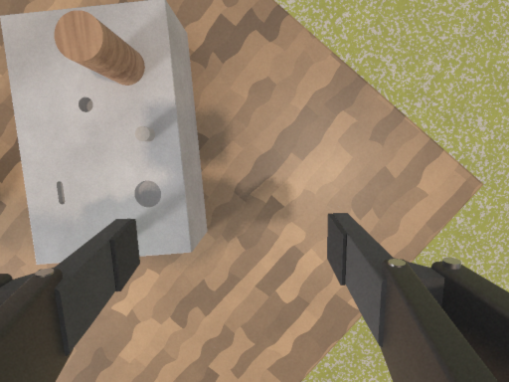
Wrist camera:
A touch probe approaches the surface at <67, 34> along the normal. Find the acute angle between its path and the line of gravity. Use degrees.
0
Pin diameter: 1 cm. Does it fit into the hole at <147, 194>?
Yes.
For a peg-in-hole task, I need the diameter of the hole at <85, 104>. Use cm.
1
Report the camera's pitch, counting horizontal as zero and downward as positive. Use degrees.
84
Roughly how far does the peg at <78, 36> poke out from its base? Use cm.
7
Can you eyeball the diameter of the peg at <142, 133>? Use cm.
1
